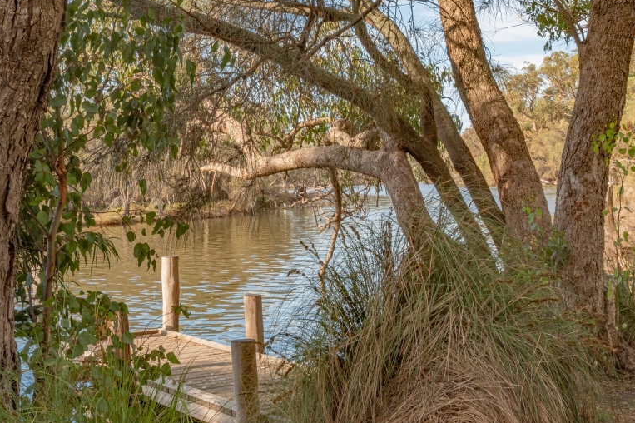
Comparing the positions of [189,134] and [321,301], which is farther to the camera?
[189,134]

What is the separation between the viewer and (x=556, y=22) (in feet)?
29.3

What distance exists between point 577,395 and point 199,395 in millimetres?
4928

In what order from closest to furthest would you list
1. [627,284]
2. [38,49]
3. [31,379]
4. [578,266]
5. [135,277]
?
[38,49], [31,379], [578,266], [627,284], [135,277]

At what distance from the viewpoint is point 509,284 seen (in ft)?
14.4

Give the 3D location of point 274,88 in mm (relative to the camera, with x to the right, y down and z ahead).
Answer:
(-389, -1100, 7014)

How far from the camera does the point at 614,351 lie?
6.56 metres

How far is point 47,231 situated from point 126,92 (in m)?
0.96

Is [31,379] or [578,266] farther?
[578,266]

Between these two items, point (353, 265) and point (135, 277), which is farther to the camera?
point (135, 277)

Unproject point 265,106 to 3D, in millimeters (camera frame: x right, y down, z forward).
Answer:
(-485, -971, 7216)

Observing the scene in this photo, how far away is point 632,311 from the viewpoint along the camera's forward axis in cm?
813

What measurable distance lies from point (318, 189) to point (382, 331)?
6285 mm

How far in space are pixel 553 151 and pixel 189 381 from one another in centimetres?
3007

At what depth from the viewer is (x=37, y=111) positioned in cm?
332

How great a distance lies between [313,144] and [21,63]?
643cm

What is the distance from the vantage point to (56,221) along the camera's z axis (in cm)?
397

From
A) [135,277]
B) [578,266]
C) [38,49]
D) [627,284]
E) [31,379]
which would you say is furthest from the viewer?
[135,277]

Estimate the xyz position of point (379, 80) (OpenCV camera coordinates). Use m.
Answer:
(0.56, -1.18, 7.04)

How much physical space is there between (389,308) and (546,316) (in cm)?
93

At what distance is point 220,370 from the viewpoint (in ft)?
31.0

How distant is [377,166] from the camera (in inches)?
299

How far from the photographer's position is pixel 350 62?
6.81 metres
